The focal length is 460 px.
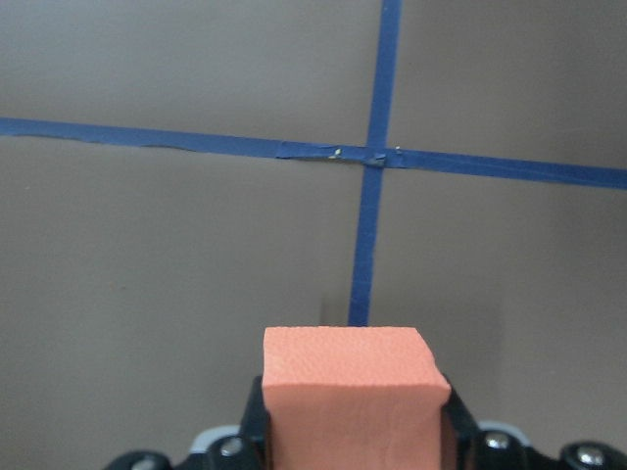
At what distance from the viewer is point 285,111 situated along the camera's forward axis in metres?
0.237

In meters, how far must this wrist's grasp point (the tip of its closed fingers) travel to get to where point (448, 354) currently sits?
0.081

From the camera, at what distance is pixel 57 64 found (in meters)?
0.248

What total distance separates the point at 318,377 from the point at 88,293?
0.534 ft

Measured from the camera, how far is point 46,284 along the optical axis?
0.239 metres

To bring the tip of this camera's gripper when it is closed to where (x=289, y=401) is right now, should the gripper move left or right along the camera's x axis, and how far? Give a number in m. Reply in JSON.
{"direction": "left", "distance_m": 0.019}

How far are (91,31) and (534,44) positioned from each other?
0.770ft

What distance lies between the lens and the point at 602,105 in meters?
0.225

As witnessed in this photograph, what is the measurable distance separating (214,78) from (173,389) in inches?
6.40

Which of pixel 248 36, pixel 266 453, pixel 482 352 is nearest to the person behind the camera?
pixel 266 453

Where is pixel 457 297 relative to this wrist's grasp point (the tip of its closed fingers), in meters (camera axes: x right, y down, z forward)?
(0.058, -0.028, 0.063)

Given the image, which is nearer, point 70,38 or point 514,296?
point 514,296

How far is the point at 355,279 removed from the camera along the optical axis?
0.228m

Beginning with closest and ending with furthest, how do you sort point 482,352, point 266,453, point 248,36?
point 266,453 < point 482,352 < point 248,36

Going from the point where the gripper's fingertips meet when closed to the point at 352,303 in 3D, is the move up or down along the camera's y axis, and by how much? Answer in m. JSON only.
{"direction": "up", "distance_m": 0.025}

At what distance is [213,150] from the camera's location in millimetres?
238

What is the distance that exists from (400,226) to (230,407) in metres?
0.124

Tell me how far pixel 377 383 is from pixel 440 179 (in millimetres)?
132

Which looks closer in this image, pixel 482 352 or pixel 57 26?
pixel 482 352

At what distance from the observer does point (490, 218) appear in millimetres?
225

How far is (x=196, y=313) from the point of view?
23.2 cm

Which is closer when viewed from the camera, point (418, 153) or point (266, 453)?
point (266, 453)

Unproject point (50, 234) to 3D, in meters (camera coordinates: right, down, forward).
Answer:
(-0.140, -0.001, 0.241)

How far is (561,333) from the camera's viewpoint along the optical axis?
0.218 metres

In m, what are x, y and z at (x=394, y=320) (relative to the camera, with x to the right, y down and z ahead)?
(0.039, 0.042, 0.225)

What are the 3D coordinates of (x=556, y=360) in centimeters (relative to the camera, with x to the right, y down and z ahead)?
(11.6, 6.0, 21.8)

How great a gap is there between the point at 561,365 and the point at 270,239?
0.505 feet
